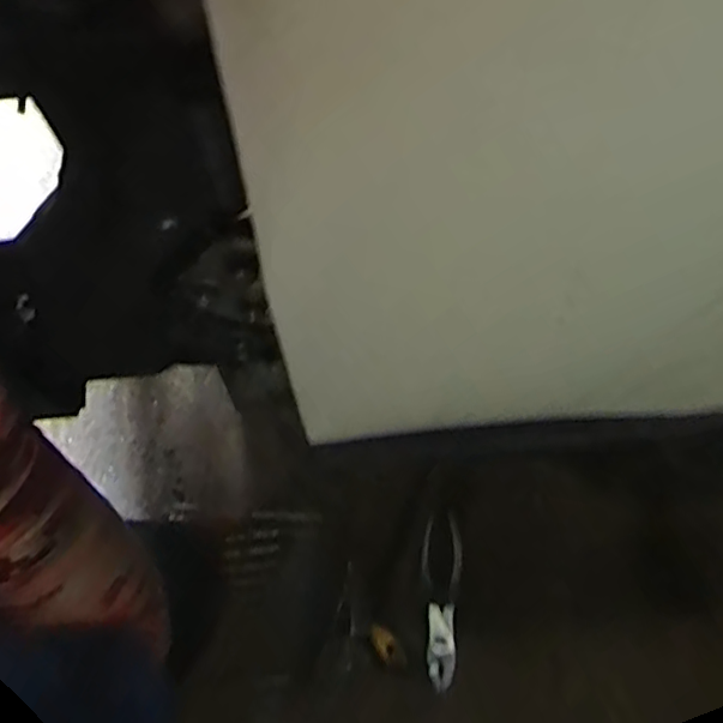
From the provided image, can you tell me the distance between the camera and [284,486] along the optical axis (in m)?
0.836

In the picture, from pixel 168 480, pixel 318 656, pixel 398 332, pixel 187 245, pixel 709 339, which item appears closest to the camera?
pixel 187 245

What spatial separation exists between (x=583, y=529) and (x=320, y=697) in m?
0.344

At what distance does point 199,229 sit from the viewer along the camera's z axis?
0.273m

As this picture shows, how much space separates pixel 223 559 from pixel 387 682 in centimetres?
22.9

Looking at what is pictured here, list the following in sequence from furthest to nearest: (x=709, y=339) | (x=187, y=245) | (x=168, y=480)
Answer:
(x=168, y=480), (x=709, y=339), (x=187, y=245)

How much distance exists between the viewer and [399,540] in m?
0.806

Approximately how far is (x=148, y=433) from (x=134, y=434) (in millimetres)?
17

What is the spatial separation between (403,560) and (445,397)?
1.329 feet

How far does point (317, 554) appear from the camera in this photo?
2.632 ft

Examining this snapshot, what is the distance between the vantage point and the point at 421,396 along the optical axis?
0.452 meters

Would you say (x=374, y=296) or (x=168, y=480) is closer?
(x=374, y=296)

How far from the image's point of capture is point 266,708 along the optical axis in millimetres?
749

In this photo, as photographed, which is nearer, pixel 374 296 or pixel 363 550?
pixel 374 296

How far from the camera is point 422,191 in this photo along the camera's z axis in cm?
45.2

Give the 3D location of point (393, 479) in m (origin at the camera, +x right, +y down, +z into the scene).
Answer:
(0.040, 0.144, 0.832)

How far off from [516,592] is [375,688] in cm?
20.5

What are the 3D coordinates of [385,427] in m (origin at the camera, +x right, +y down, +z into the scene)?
(0.016, 0.044, 0.456)

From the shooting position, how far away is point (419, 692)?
2.441 feet

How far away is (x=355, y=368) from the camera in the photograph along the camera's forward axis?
45.7cm

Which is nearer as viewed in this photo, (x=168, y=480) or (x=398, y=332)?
(x=398, y=332)

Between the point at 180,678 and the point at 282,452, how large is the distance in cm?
27.5

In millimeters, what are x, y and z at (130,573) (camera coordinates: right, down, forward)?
(-117, 107, 343)
